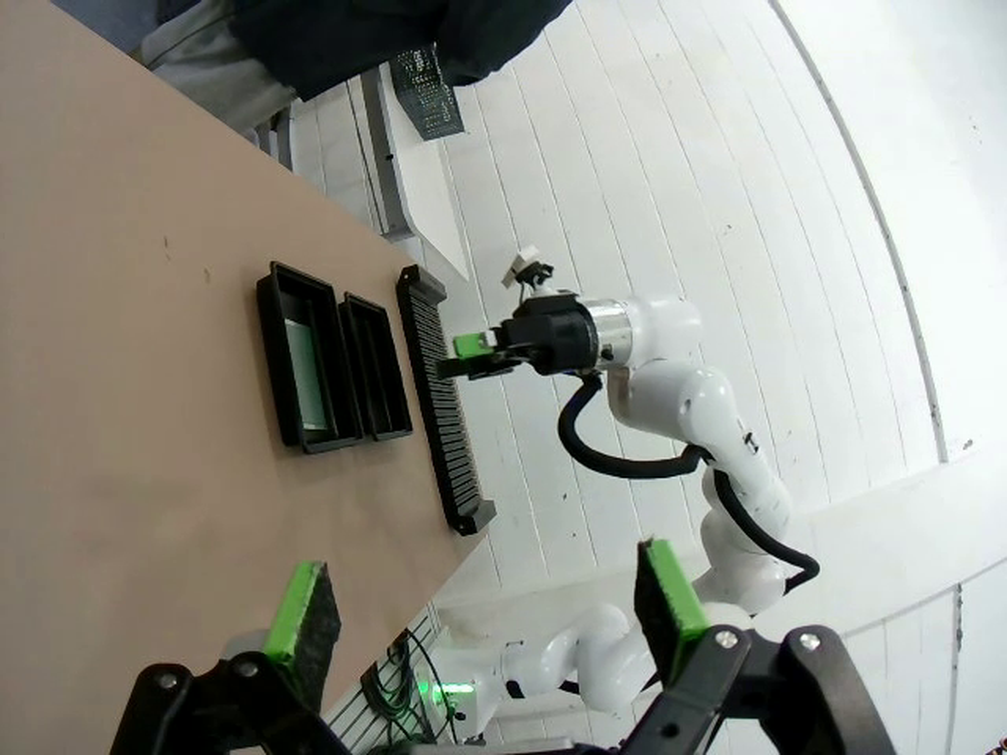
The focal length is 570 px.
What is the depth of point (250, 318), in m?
0.498
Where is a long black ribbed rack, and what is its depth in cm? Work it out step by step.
Position in the image: (442, 409)
Edge pixels: (412, 265), (474, 533)
Size in pixels = √((474 − 412)² + (533 − 265)²) = 275 px
Real size ≈ 47.4 cm
Depth = focal length × real size / size in pixels = 570 × 47.4 / 275 = 98.2 cm
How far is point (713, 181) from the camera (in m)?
2.043
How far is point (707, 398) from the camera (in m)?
0.577
